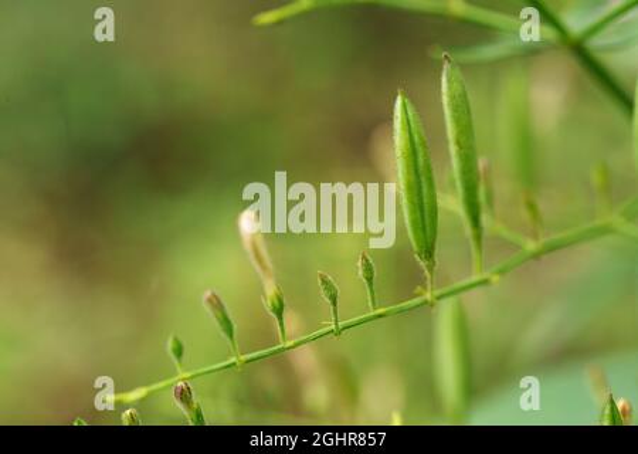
Q: Estimate the camera's range to the flower bud near (x=255, y=247).
a: 0.100m
b: 0.170m
A: b: 0.170m
Q: Estimate the real-world distance between the seed pod near (x=462, y=151) and the flower bud near (x=255, y=247).
A: 0.023m.
Q: Tell me: the small green bud near (x=331, y=298) or pixel (x=607, y=271), which is nearer the camera?
a: the small green bud near (x=331, y=298)
b: pixel (x=607, y=271)
A: a: the small green bud near (x=331, y=298)
Q: quick check: pixel (x=616, y=376) or the seed pod near (x=462, y=151) closer to cam?
a: pixel (x=616, y=376)
b: the seed pod near (x=462, y=151)
A: b: the seed pod near (x=462, y=151)
